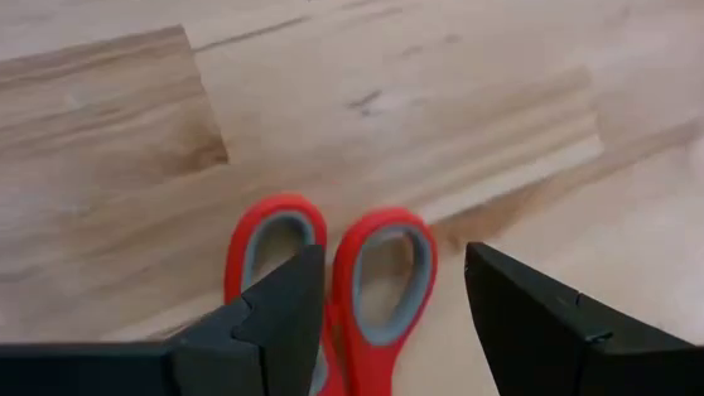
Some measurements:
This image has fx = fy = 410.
In the actual world, the point at (222, 297) is how far from the point at (10, 182)? In inches, please. Roughly is fine. Digits only.
3

does the point at (461, 380) sit further than 11 inches away from the lens
True or false?
False

Which sits further from the lens, the point at (76, 246) or the point at (442, 280)?
point at (442, 280)

Report the point-to-point distance between the point at (461, 380) and the point at (357, 81). In inches, please. Roughly is fine. Digits only.
5

What's the camera depth reading for the point at (10, 182)? In inches, please. Roughly is fine. Digits only.
5

distance camera the point at (222, 297)
In inches, please. Roughly is fine. Digits only.
5

Could you estimate how far the point at (357, 81) is from the camera? In inches, please. Roughly is fine. Digits only.
6

